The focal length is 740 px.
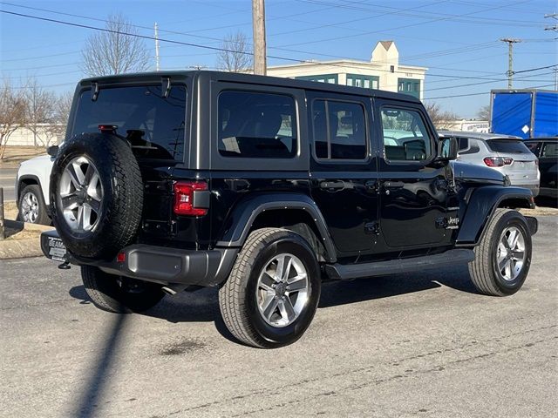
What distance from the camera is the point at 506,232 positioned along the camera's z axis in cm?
747

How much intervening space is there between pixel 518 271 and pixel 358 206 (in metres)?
2.39

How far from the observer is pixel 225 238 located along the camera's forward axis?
16.8ft

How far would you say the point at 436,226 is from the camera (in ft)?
22.5

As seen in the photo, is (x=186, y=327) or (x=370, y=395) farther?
(x=186, y=327)

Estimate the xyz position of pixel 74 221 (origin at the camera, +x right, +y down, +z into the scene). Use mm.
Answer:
(-1499, 93, 5406)

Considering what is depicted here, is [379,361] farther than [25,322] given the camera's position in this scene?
No

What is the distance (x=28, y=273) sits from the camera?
8281mm

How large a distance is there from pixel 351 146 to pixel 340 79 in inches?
2822

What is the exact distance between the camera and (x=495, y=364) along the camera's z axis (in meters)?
5.12

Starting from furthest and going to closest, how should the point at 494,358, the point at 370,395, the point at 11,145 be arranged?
the point at 11,145, the point at 494,358, the point at 370,395

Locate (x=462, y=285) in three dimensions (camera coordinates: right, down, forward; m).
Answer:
(2.00, 0.83, 8.02)

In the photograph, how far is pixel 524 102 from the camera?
23.7 meters

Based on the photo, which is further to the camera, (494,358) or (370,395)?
(494,358)

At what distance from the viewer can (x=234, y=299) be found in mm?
5141

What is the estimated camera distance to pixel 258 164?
542 cm

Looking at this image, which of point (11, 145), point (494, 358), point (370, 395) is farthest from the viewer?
point (11, 145)

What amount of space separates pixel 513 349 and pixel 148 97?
333cm

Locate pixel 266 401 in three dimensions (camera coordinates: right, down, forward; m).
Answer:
(-0.07, 1.13, 4.31)

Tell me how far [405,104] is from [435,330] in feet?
7.09

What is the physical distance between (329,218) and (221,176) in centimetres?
112

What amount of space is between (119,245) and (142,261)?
21 centimetres

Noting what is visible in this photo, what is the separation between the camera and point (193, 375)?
477 cm
